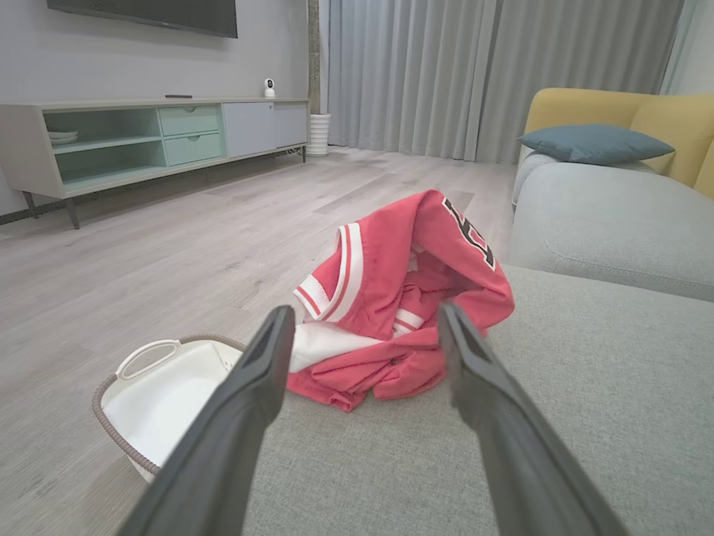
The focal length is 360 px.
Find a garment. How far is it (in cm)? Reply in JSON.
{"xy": [401, 297], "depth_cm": 30.0}
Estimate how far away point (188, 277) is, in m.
1.22
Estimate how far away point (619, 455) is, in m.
0.24
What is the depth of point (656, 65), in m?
2.86
